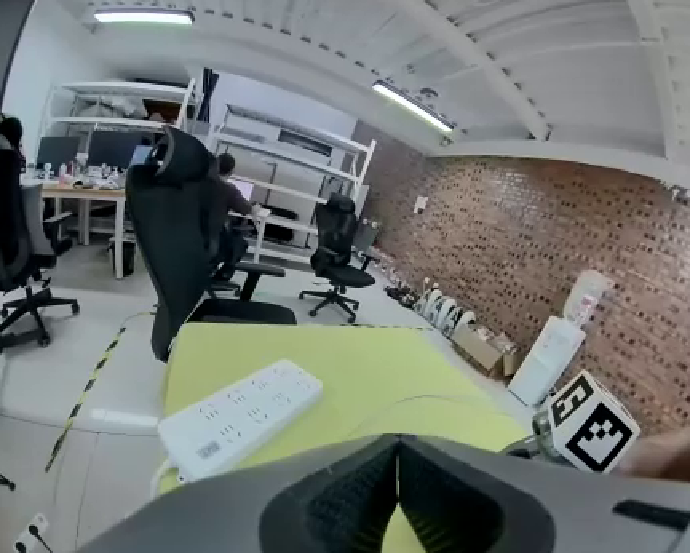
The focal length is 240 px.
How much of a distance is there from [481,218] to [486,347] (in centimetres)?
181.3

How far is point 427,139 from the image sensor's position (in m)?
3.852

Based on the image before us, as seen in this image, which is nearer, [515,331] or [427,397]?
[427,397]

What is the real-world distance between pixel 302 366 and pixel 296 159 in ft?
10.589

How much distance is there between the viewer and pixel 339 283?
2.177 m

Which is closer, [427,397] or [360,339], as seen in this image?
[427,397]

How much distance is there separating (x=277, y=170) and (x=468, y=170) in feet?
10.653

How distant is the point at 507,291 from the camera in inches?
92.59

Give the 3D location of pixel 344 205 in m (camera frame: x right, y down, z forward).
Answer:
(-0.017, -0.722, 2.472)

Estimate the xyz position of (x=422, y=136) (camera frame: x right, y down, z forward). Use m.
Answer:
(1.224, -2.445, 3.814)

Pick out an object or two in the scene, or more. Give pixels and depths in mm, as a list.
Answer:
- strip (240,417): 253 mm

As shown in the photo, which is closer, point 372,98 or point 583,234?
point 583,234

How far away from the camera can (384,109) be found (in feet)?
11.329

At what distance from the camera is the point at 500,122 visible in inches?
107.78

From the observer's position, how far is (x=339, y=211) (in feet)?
7.989

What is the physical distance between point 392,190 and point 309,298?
3651mm

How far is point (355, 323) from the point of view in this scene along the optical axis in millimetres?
2366

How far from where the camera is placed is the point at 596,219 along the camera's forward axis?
1552 mm
